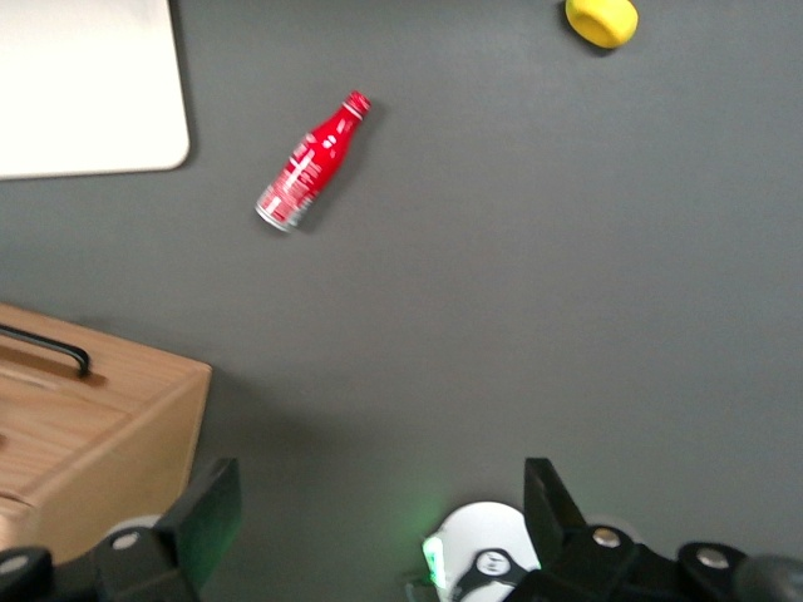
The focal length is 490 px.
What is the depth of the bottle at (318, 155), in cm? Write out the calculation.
Physical size ≈ 18.9 cm
Edge pixels: (270, 222), (362, 95)
Size in pixels = sqrt((362 - 270)^2 + (222 - 95)^2) = 157 px
Depth = focal length * physical size / size in pixels = 490 * 18.9 / 157 = 59.0 cm
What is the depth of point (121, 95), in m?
0.598
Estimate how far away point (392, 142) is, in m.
0.611
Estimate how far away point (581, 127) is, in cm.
60.5
